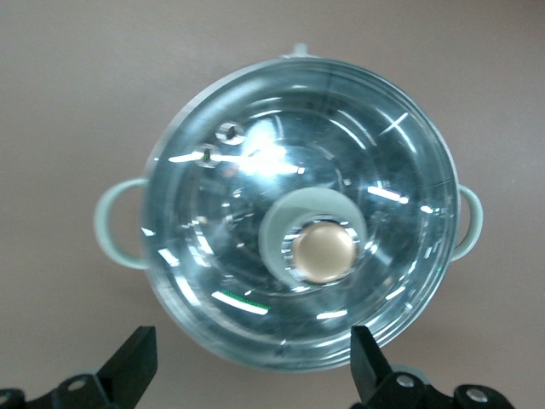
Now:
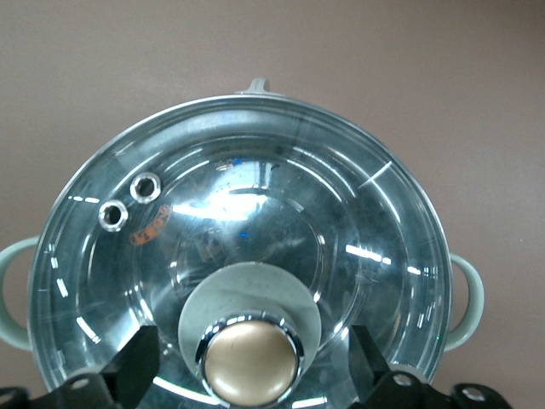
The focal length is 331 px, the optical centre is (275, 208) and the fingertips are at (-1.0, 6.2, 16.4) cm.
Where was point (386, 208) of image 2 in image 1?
[406, 149]
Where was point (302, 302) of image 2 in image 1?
[352, 214]
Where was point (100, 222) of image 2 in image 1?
[196, 162]
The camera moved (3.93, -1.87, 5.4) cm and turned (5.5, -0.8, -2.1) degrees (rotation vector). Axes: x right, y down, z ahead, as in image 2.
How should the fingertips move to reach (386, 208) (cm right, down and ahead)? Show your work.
In image 1: (406, 149)
Lens distortion: small, but the parallax is too slight for a reliable depth
Estimated depth ≈ 19.0 cm
Right of the camera = (x - centre x) * depth / focal length = (386 - 275) * 19.0 / 331 = 6.4 cm
Down from the camera = (y - centre y) * depth / focal length = (208 - 208) * 19.0 / 331 = 0.0 cm
Offset = (right, down, depth) - fingertips = (6.4, 0.0, 19.0) - (-1.0, 6.2, 16.4) = (7.4, -6.2, 2.6) cm
Between the fingers? no
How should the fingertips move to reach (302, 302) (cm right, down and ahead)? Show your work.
In image 1: (352, 214)
Lens distortion: small
Corrected for the turn = (352, 214) rotated by (-5.5, 0.8, 2.1) degrees = (357, 249)
Shift in x = 357 - 302 = 55 px
Pixels from centre = 357 - 275 = 82 px
Depth = (focal length * move right - pixels from centre * move ahead) / shift = (331 * 3.93 - 82 * 5.4) / 55 = (1300.83 - 442.8) / 55 = 858.03 / 55 = 15.6 cm
Right of the camera = (x - centre x) * depth / focal length = (302 - 275) * 15.6 / 331 = 1.3 cm
Down from the camera = (y - centre y) * depth / focal length = (302 - 208) * 15.6 / 331 = 4.4 cm
Offset = (right, down, depth) - fingertips = (1.3, 4.4, 15.6) - (-1.0, 6.2, 16.4) = (2.3, -1.8, -0.8) cm
Between the fingers? no
